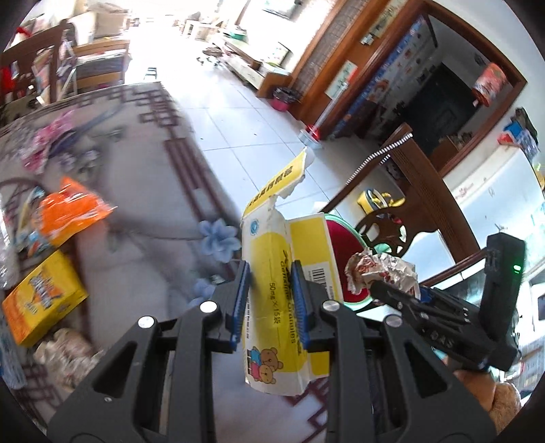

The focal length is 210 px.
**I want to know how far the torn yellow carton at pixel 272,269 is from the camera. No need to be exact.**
11 cm.

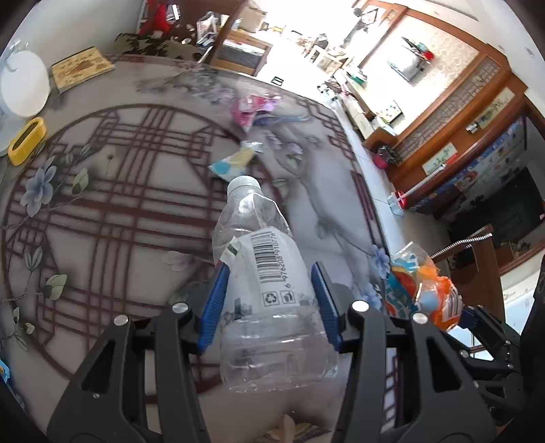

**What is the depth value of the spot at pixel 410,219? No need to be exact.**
211 cm.

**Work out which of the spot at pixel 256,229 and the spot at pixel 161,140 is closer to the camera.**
The spot at pixel 256,229.

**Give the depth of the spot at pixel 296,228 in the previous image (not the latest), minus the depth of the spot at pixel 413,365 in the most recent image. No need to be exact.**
10 cm.

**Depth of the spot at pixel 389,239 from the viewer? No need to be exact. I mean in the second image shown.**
171 cm.

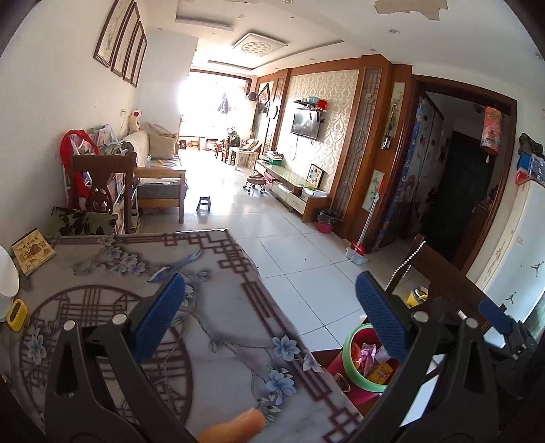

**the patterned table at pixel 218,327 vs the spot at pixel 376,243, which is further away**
The spot at pixel 376,243.

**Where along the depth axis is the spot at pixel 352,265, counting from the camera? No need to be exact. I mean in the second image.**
31 cm.

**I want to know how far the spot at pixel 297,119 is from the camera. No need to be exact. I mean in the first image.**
230 cm.

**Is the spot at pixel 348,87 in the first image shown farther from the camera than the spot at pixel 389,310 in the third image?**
Yes.

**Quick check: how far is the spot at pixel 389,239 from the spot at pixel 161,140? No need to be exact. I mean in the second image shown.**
194 cm.

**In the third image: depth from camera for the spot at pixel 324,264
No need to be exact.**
200 cm.

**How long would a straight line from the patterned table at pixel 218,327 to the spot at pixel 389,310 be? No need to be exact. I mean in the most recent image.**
41 cm.

